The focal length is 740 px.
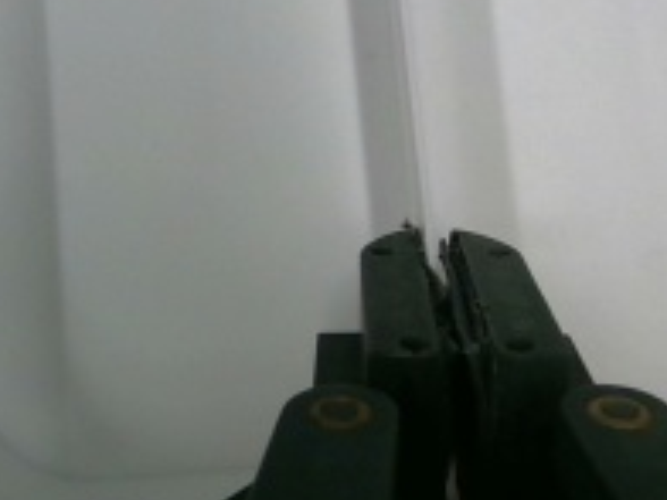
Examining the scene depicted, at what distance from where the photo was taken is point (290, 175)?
0.201 metres

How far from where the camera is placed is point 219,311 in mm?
201

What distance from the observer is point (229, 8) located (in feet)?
0.672

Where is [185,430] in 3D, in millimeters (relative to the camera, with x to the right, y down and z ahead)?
(-39, 48, 199)

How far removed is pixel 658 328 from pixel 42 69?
181mm

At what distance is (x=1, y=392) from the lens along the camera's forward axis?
0.204 meters

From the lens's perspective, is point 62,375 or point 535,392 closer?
point 535,392

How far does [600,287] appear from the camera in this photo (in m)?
0.192

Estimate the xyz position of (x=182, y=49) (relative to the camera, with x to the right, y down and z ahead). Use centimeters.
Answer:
(-4.1, -5.5, 20.6)

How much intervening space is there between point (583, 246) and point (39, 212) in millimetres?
148

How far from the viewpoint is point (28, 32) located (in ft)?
0.686

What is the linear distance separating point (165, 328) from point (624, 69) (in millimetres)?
142

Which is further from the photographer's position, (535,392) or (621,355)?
(621,355)

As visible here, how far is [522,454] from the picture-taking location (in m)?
0.080

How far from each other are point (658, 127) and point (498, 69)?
4.5 centimetres

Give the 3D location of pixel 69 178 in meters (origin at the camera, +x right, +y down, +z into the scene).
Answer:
(-0.072, -0.020, 0.207)

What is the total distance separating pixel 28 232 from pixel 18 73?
1.76 inches

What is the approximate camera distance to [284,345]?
0.651 feet

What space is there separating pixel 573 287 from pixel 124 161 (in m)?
0.126

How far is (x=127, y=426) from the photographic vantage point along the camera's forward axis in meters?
0.201

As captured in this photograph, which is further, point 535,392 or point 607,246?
point 607,246
